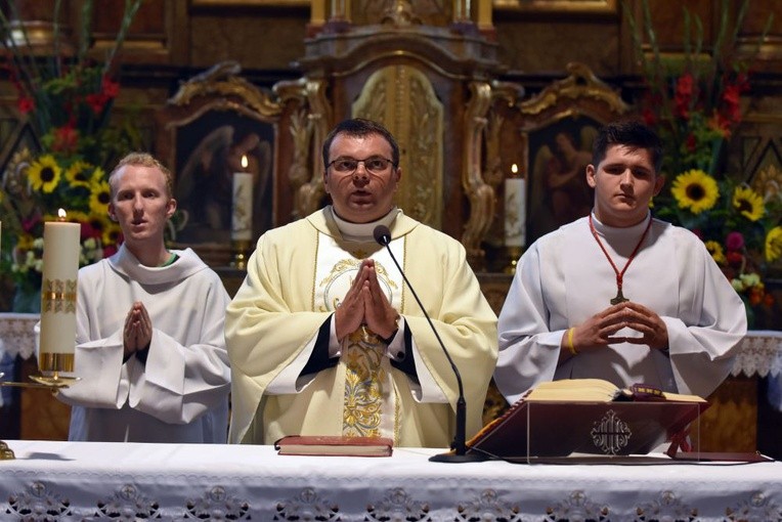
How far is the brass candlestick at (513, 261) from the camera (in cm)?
1331.8
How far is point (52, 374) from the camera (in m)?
6.355
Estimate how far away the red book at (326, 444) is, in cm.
674.0
